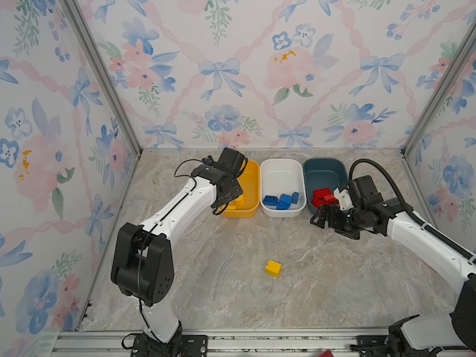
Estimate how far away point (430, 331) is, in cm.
57.0
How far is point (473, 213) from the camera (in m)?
0.897
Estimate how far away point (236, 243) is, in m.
0.952
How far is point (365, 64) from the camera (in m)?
0.970
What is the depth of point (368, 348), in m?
0.756
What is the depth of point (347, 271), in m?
0.893
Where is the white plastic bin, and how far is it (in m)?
(279, 176), 1.131 m
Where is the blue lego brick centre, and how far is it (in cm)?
(284, 203), 102.9 cm
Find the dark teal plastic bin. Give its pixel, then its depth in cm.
(319, 173), 114.6 cm
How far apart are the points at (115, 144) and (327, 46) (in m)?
0.854
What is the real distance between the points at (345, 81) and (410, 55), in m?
0.215
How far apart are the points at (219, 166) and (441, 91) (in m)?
0.860
